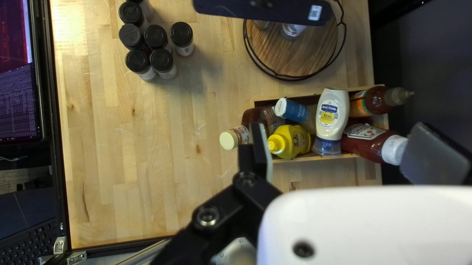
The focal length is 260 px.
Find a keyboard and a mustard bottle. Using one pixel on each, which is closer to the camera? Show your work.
Keyboard: at (27, 246), depth ≈ 74.5 cm
Mustard bottle: at (289, 143), depth ≈ 52.3 cm
Depths: 52.3 < 74.5
Closer to the camera: mustard bottle
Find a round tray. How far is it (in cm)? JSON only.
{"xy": [290, 60], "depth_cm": 61.6}
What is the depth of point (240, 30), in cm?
62.9
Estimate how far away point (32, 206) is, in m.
0.774
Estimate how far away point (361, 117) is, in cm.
56.9
